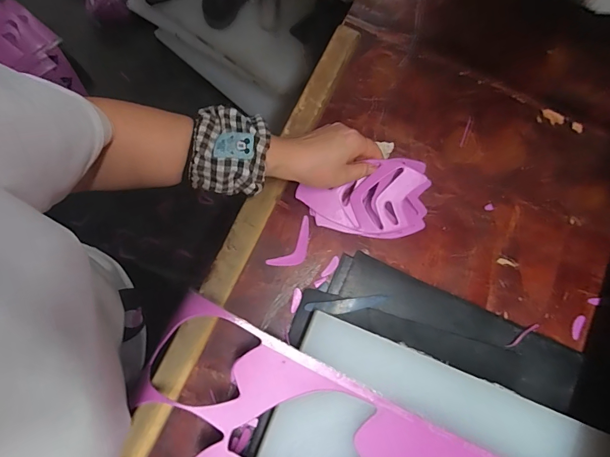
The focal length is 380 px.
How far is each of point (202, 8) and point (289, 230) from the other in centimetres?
107.6

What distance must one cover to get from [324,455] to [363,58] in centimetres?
47.6

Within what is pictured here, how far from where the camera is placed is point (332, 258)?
45.0cm

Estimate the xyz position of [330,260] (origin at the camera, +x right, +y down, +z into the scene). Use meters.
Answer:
(0.031, 0.039, 0.450)

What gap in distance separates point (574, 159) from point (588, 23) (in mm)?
192

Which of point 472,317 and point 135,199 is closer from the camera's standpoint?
point 472,317

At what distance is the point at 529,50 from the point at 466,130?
0.158 m

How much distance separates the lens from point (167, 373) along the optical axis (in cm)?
39.4

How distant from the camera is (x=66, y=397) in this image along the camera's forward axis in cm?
21.2

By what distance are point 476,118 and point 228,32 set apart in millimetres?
989

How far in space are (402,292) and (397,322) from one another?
0.118ft

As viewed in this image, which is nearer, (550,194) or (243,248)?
(243,248)

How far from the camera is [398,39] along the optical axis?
1.689 feet

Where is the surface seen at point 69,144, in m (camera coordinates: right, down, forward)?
(-0.150, -0.054, 0.240)

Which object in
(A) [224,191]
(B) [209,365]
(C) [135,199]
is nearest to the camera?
(A) [224,191]

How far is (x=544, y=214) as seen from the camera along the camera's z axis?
1.587ft

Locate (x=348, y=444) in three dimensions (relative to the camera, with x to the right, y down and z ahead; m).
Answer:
(0.044, 0.218, 0.383)

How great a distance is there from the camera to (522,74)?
51.6 cm

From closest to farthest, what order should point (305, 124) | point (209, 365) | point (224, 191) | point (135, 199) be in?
point (224, 191)
point (209, 365)
point (305, 124)
point (135, 199)

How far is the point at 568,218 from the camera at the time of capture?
48.4cm

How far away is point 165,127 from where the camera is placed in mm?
360

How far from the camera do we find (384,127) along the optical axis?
48.8 centimetres

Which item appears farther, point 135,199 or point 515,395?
point 135,199
